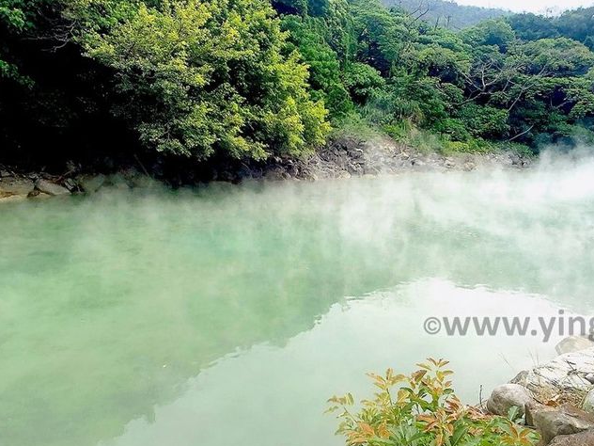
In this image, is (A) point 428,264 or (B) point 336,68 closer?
(A) point 428,264

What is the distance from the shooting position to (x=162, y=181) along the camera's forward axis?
11.3 m

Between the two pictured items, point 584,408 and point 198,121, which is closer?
point 584,408

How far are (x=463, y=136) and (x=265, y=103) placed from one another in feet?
39.4

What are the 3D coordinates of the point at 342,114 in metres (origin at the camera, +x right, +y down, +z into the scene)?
(1.72, -3.98, 16.52)

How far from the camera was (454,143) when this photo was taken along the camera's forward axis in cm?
1921

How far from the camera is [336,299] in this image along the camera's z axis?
15.8ft

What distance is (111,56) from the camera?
30.0 ft

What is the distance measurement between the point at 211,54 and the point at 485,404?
31.5 feet

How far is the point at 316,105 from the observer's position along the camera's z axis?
44.4ft

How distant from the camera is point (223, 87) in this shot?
35.0 feet

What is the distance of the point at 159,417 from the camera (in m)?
2.81

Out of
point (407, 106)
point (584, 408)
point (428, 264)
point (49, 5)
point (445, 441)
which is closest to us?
point (445, 441)

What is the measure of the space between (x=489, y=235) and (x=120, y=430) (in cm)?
656

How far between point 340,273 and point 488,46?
2257 centimetres

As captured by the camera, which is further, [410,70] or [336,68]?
[410,70]

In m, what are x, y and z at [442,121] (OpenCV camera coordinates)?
(6.67, -4.63, 20.12)

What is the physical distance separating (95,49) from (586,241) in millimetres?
9506

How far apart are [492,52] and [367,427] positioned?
25.7 metres

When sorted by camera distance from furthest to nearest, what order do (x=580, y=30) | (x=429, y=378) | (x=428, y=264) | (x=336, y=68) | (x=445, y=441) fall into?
1. (x=580, y=30)
2. (x=336, y=68)
3. (x=428, y=264)
4. (x=429, y=378)
5. (x=445, y=441)

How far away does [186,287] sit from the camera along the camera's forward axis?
5.07 meters

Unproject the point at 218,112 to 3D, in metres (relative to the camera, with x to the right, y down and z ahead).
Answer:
(-1.71, -2.48, 10.40)

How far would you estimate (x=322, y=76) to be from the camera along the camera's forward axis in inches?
619
